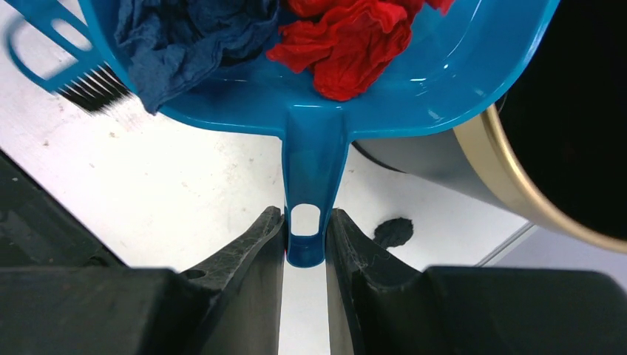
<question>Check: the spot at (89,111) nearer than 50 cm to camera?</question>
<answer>yes</answer>
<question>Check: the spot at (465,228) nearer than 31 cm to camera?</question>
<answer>no</answer>
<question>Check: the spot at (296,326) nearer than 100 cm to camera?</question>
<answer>yes</answer>
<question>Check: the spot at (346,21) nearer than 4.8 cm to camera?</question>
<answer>no</answer>
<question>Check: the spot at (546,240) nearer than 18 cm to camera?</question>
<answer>no</answer>
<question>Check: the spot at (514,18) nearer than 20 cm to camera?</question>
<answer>yes</answer>
